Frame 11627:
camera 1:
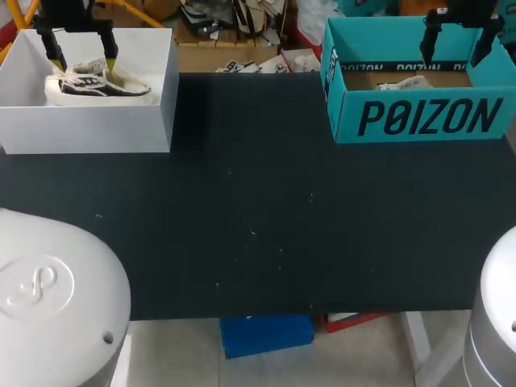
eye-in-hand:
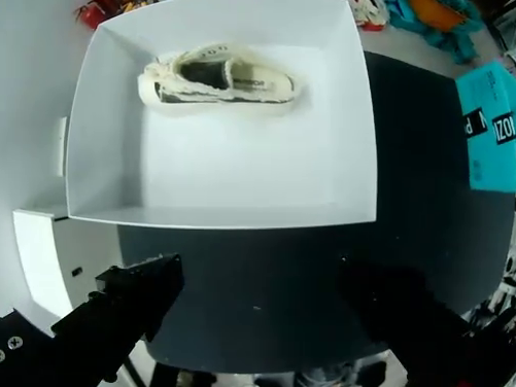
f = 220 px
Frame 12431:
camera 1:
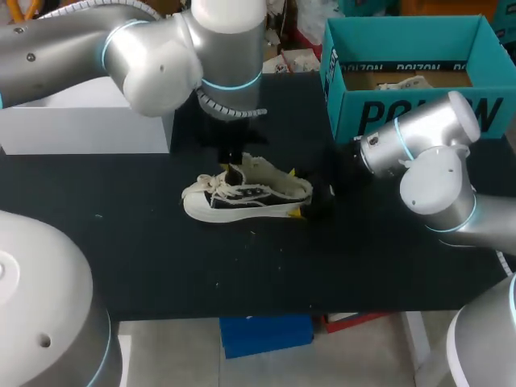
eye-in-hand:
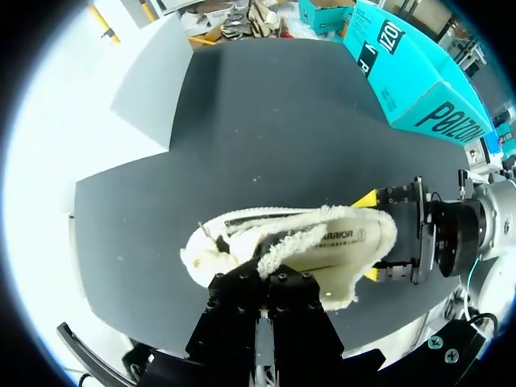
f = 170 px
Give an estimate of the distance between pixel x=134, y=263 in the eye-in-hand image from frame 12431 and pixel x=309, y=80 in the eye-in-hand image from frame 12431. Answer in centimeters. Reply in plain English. My estimate is 45.8 centimetres.
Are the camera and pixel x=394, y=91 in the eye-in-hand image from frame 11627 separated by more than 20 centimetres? Yes.
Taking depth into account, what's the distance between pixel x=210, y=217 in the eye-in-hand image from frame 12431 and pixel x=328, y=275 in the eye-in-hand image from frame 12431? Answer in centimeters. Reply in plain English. About 16.6 centimetres apart.
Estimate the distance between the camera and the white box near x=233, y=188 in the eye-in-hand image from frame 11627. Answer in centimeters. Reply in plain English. Its depth is about 34.1 centimetres.
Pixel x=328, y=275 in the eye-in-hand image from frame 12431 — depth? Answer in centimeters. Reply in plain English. I'd estimate 15.5 centimetres.
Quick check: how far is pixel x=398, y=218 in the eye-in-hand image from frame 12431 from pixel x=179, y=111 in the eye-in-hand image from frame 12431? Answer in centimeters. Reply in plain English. The distance is about 42.3 centimetres.
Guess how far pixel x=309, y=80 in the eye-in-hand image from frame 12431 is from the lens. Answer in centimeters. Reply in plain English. Pixel x=309, y=80 in the eye-in-hand image from frame 12431 sits about 25.0 centimetres away.
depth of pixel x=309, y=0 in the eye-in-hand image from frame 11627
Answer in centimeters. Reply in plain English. 20.1 centimetres from the camera.
